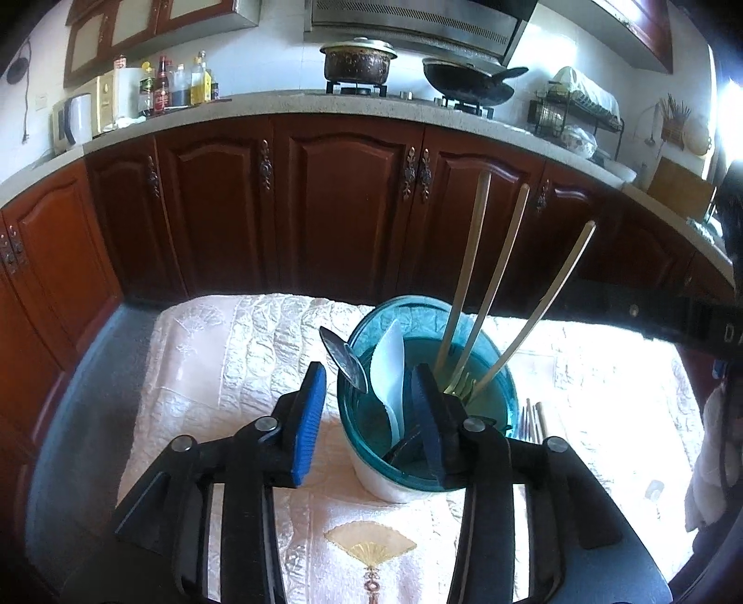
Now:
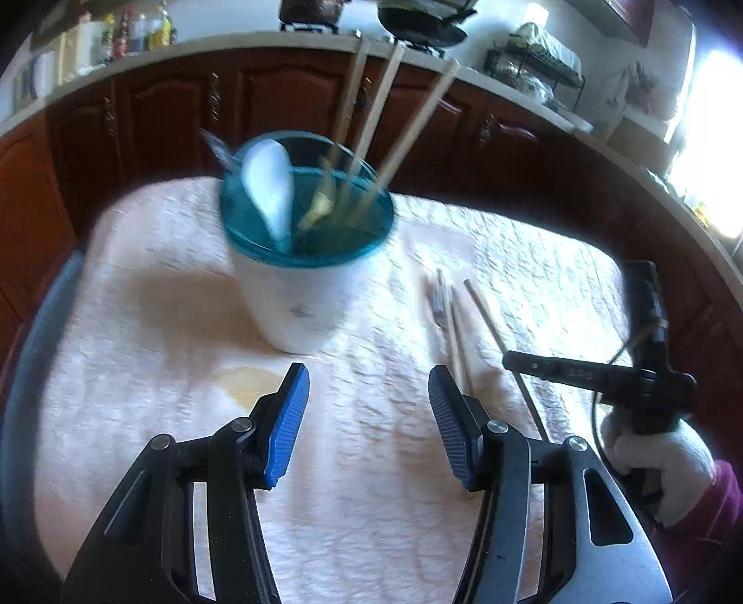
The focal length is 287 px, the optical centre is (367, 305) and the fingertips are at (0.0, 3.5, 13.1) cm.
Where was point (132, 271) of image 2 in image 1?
[209, 407]
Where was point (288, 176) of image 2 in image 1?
[402, 348]
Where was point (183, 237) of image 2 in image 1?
[264, 373]
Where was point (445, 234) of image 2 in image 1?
[532, 358]
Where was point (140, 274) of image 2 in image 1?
[218, 413]
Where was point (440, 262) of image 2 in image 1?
[528, 387]
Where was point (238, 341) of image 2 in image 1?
[344, 495]
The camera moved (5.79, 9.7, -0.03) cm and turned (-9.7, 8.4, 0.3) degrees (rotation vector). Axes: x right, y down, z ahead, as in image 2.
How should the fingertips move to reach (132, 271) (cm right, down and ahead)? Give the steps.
Same point in image 1: (209, 407)
Lens distortion: too large to triangulate
Depth ≈ 22.1 cm
Right of the camera ≈ -24.2 cm
Down from the camera ≈ -3.5 cm
From the fingertips = (right, down, depth) − fingertips = (-24.2, -3.5, 22.1) − (0.0, 3.5, 13.1) = (-24.2, -7.0, 9.0) cm
Would the fingertips close on that exact spot? no
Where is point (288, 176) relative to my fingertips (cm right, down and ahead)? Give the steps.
Same point in image 1: (402, 348)
Lens distortion: too large to triangulate
Depth ≈ 20.7 cm
Right of the camera ≈ -6.3 cm
Down from the camera ≈ -10.3 cm
From the fingertips = (right, down, depth) − fingertips = (-6.3, -10.3, 20.7) − (0.0, 3.5, 13.1) = (-6.3, -13.8, 7.6) cm
Would the fingertips close on that exact spot? no
